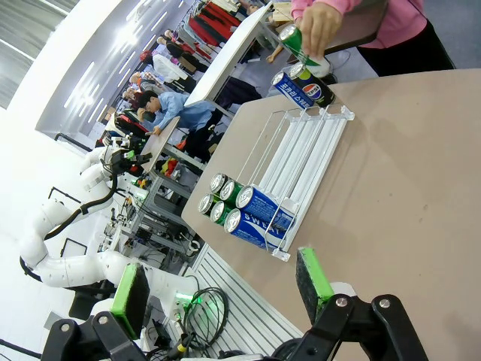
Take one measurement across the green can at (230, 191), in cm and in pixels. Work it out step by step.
Physical span ≈ 5.3 cm
Edges: (226, 202), (235, 181)
Apparent span = √((235 - 226)² + (202 - 181)²) = 23 px
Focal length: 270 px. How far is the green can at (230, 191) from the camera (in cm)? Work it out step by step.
Distance = focal length × physical span / apparent span = 270 × 5.3 / 23 = 62.2 cm
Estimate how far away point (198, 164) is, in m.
2.676
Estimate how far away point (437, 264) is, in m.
0.315
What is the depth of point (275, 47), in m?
3.523
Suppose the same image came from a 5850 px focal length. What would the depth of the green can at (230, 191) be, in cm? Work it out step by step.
Distance = focal length × physical span / apparent span = 5850 × 5.3 / 23 = 1348.0 cm
